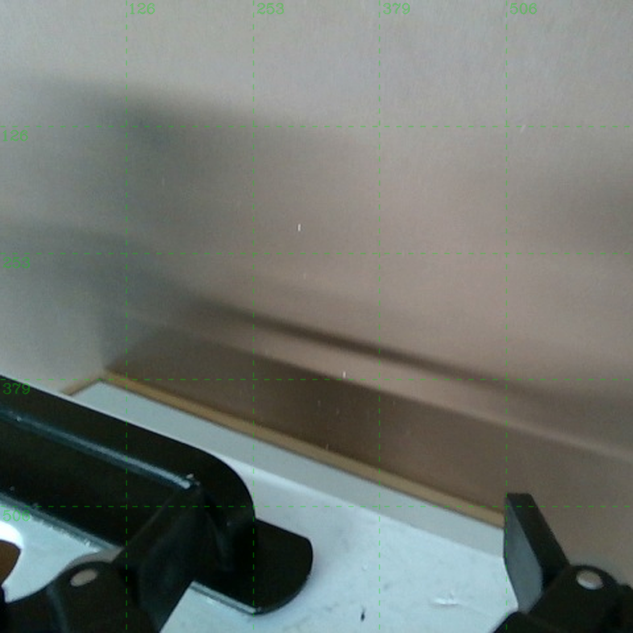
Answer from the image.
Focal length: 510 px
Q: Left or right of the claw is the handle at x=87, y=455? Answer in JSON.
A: {"answer": "left"}
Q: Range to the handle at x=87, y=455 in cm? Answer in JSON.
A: {"answer_cm": 21.6}
